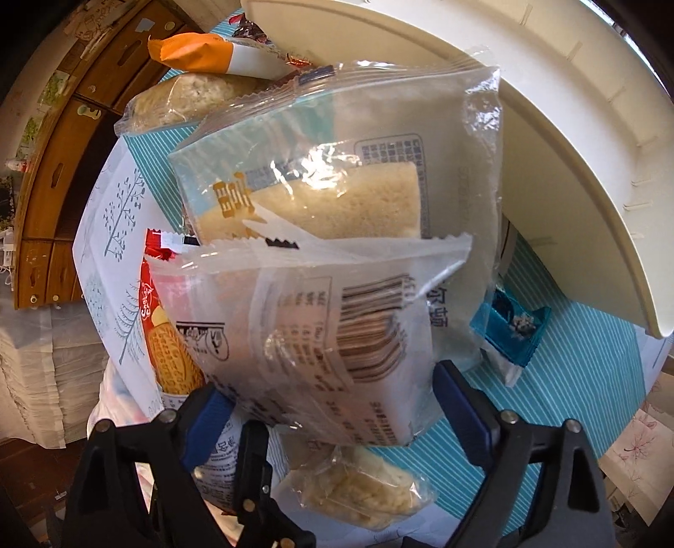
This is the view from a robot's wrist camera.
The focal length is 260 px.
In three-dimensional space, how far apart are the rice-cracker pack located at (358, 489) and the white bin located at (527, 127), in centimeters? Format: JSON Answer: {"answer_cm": 20.1}
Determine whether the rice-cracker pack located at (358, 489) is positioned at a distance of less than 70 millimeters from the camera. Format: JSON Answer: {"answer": false}
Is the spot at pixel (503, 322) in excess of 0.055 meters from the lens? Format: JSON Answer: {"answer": true}
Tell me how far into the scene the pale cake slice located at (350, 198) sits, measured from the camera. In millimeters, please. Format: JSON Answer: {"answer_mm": 79}
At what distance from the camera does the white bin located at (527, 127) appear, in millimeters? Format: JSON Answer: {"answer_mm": 53}
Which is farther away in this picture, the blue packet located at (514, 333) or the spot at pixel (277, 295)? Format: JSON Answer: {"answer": "blue packet located at (514, 333)"}
